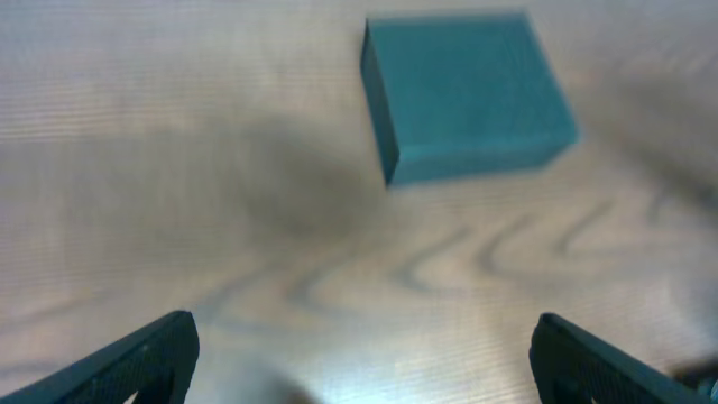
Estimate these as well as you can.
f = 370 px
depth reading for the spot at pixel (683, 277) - 429 mm
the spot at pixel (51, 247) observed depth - 358 mm
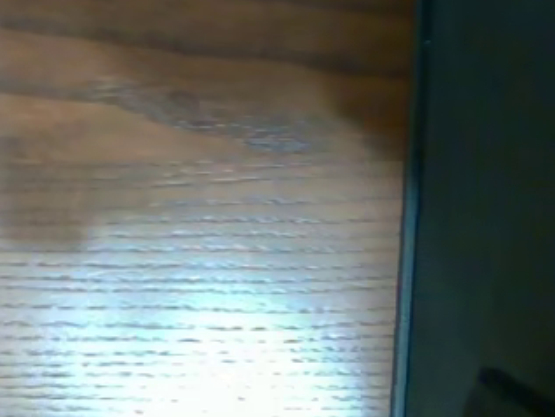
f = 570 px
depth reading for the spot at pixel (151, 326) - 149 mm
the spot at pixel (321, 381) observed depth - 160 mm
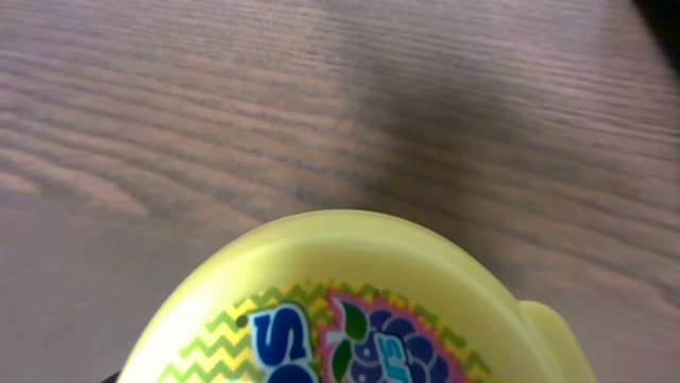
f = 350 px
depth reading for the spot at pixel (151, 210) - 170 mm
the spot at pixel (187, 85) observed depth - 192 mm
